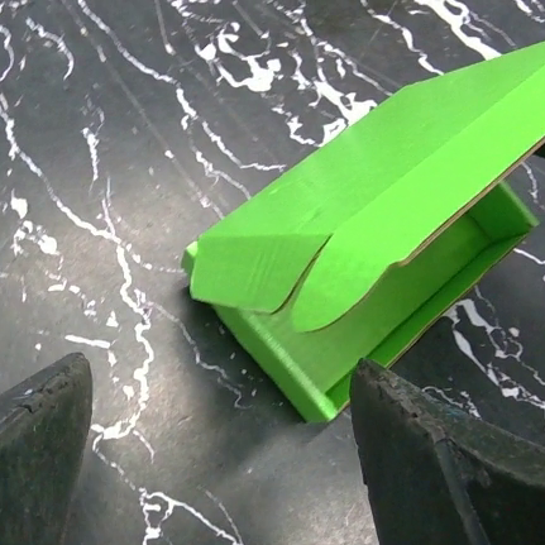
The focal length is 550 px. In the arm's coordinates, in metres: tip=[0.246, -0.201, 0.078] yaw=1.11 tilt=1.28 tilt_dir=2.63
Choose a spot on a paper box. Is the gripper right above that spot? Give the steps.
Paper box: at (329, 269)
Going straight down, the gripper lands at: (193, 415)
Gap right in the picture ≈ 0.022 m
Gap up in the picture ≈ 0.016 m
Picture right, in the arm's axes = (cos(yaw), sin(yaw)) = (cos(1.11), sin(1.11)) = (0.445, 0.896)
Picture up, in the arm's axes = (-sin(yaw), cos(yaw)) = (-0.896, 0.445)
Move = gap right · picture right + gap up · picture up = 0.022 · (0.445, 0.896) + 0.016 · (-0.896, 0.445) = (-0.005, 0.027) m
Goal = tip + move = (0.246, -0.201) + (-0.005, 0.027) = (0.241, -0.174) m
Distance to move = √((-0.005)² + 0.027²) = 0.027 m
Lined up (within 0.02 m)? 0.027 ≥ 0.02, so no
